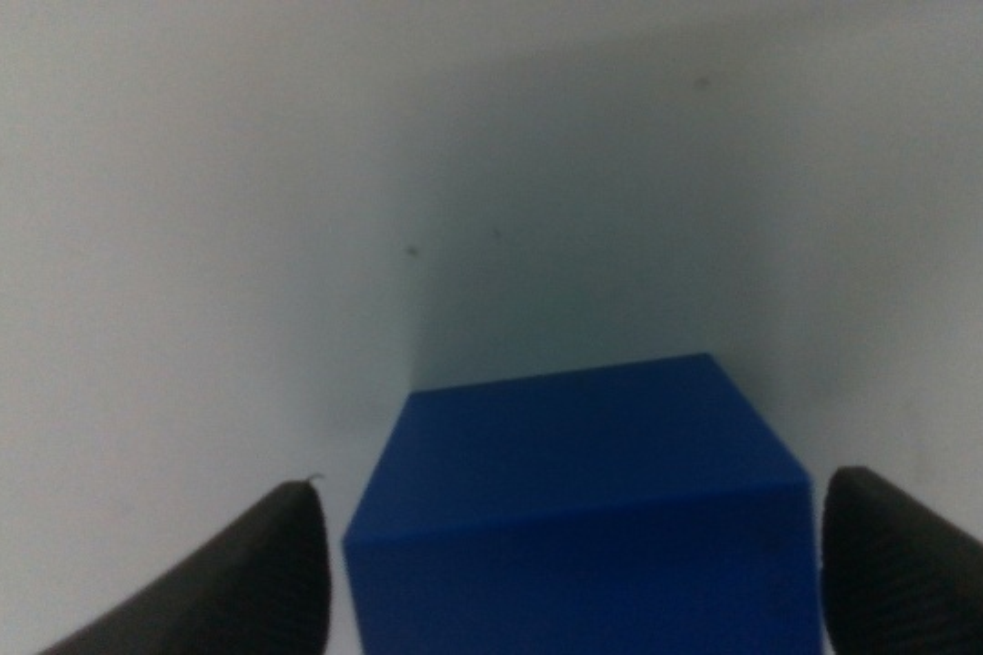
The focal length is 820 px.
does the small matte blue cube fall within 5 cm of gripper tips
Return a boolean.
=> True
